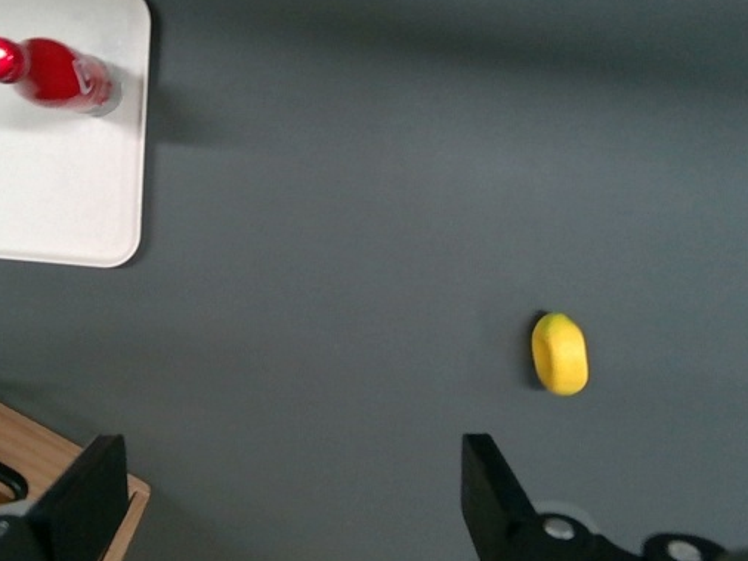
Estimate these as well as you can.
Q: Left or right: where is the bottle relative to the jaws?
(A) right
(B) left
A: B
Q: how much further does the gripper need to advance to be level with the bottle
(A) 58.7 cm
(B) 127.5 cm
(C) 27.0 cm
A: C
